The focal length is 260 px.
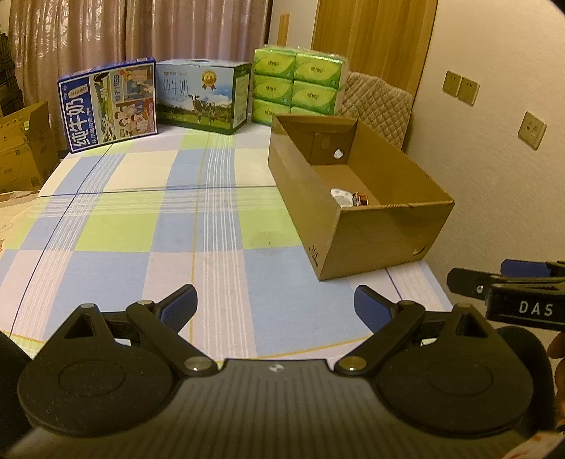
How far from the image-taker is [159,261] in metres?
0.358

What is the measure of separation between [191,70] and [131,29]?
3.285ft

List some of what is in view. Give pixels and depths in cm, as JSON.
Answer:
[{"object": "open brown cardboard box", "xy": [388, 240], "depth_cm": 33.9}]

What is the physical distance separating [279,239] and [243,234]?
0.059 meters

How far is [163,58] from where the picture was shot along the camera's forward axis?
49.69 inches

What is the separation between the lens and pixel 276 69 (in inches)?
25.86

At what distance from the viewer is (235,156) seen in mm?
616

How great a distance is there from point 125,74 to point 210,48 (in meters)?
1.022

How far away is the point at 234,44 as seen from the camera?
1310mm

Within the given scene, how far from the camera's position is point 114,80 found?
510 mm

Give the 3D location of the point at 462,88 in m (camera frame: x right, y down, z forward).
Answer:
(0.661, -0.482, 0.668)

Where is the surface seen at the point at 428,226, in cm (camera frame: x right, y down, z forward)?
(22.9, 0.3, 34.7)

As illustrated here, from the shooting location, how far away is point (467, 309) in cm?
7.6

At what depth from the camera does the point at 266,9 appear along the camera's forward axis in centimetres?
116.4

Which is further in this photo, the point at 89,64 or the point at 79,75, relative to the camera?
the point at 89,64

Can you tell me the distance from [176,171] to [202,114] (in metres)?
0.236

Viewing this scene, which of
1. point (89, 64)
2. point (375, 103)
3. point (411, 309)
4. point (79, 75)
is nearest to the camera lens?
point (411, 309)

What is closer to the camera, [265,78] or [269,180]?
[269,180]
